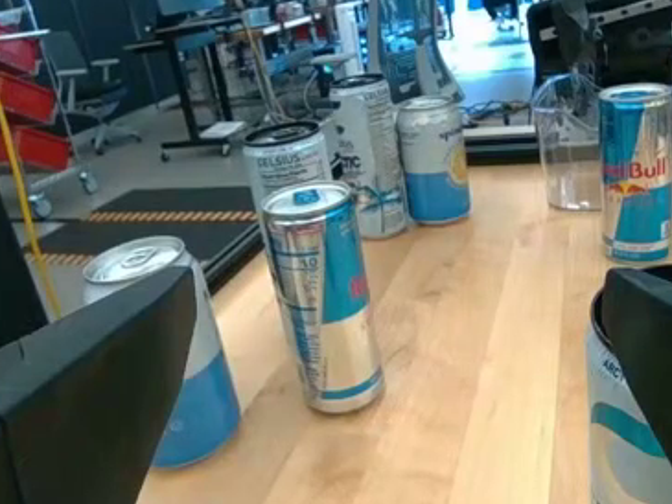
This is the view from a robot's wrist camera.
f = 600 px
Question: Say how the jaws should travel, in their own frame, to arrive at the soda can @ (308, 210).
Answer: 1.5 inches left, 2.7 inches down, 8.2 inches forward

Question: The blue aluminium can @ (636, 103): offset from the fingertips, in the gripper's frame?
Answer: 7.7 inches right, 1.5 inches down, 13.6 inches forward

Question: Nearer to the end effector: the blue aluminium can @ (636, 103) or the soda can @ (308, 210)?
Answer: The soda can

